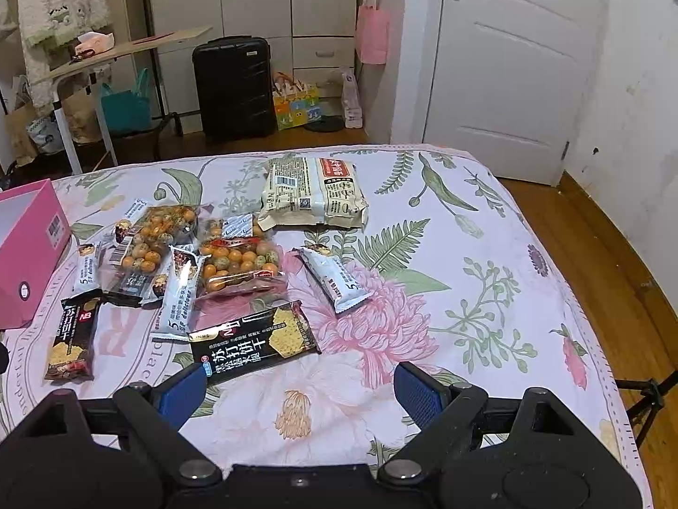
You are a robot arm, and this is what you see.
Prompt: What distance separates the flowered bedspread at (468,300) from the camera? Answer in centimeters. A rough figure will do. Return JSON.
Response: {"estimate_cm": 36}

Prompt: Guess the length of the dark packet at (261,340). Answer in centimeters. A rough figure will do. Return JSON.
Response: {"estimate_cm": 11}

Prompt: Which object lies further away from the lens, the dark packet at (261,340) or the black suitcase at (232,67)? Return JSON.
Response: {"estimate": "black suitcase"}

